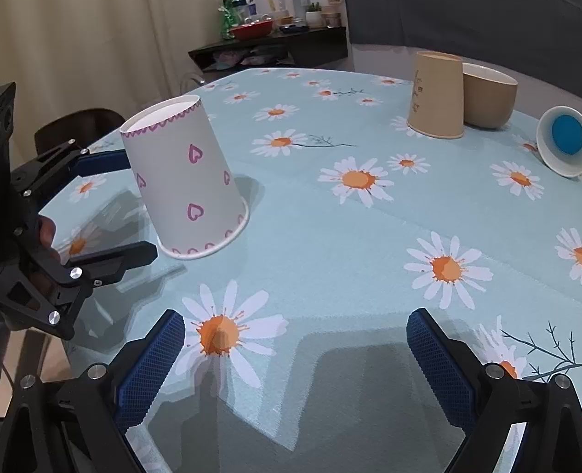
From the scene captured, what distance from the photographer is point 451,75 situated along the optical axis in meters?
0.213

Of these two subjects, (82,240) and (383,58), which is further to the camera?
(383,58)

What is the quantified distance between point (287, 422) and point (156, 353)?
6.3cm

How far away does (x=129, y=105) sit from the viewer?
39.54 inches

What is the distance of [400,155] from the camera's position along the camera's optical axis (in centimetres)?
23.9

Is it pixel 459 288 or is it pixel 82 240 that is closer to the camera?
pixel 459 288

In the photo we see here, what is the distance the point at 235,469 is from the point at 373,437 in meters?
0.060

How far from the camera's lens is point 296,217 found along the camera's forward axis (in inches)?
7.70

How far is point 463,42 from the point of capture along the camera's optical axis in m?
0.619

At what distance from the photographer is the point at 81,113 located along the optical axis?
0.531 metres

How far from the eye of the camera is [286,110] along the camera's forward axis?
0.355 m

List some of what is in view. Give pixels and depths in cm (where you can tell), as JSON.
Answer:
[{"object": "blue-bottomed cup", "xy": [567, 142]}, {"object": "brown bowl", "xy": [488, 96], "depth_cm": 22.7}, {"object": "tan paper cup", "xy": [438, 96], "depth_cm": 23.3}]

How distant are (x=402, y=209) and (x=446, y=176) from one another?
65 mm

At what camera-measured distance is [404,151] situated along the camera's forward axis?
24.3 cm

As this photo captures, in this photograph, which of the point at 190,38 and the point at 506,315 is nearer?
the point at 506,315

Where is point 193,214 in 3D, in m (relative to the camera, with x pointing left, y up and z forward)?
(0.059, 0.013, 0.164)

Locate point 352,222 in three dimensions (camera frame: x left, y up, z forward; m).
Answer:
(-0.041, 0.009, 0.185)

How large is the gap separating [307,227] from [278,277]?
0.044 meters
